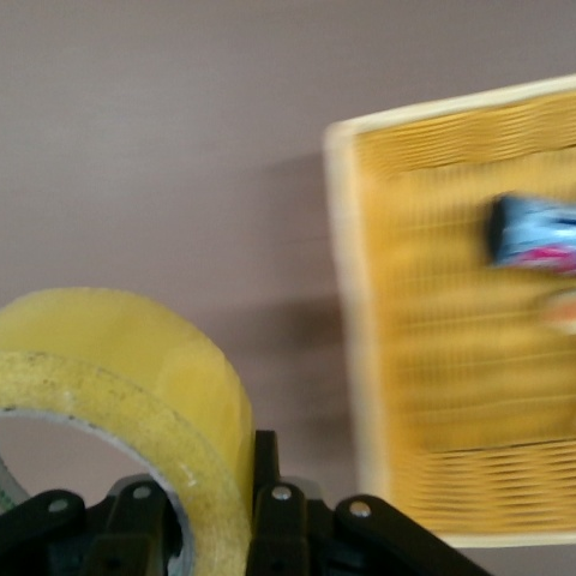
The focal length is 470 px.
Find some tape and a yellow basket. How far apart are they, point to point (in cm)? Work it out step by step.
Tape: pixel (105, 363), depth ≈ 10.2 cm
Yellow basket: pixel (469, 393), depth ≈ 34.3 cm
Difference in the image plane ≈ 20.0 cm
Depth difference = 34.3 − 10.2 = 24.1 cm
Straight-line distance = √(difference in the image plane² + depth difference²) = √(20.0² + 24.1²) = 31.3 cm
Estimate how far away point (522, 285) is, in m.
0.33
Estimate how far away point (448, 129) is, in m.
0.27
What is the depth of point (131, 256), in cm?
34.5
